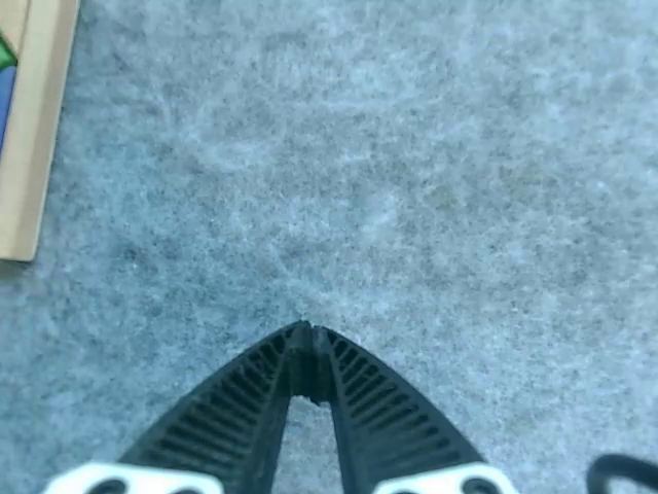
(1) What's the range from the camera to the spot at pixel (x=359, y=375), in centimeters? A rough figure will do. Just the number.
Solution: 10
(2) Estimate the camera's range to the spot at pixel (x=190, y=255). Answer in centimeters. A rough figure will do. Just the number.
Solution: 14
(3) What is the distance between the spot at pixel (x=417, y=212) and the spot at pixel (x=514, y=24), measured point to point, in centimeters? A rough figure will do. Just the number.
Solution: 6
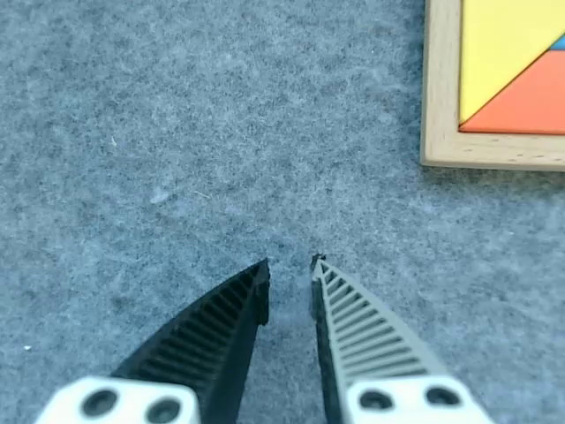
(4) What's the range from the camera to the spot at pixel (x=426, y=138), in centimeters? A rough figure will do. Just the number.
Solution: 13
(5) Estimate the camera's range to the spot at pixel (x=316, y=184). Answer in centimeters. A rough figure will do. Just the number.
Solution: 14
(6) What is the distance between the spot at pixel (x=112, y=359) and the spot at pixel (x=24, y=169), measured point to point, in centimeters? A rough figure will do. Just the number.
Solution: 8
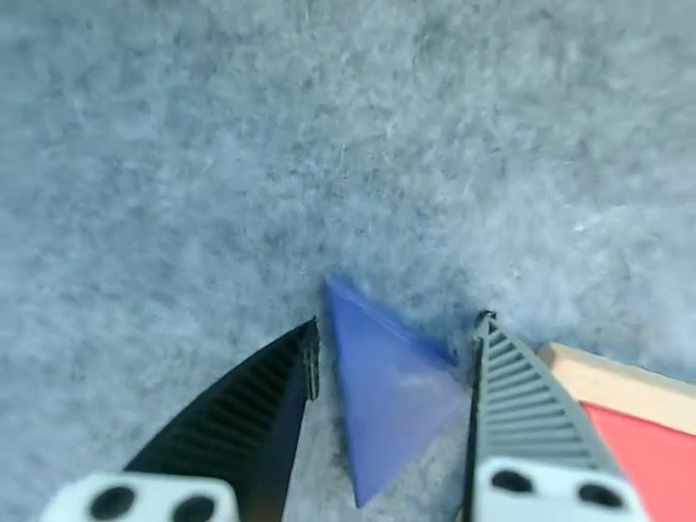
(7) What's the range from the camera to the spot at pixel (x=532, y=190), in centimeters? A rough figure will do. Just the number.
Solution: 11
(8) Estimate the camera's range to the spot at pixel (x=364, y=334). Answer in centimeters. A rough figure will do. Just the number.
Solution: 12
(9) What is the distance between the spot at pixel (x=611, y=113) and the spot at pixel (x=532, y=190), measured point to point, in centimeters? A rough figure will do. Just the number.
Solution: 2
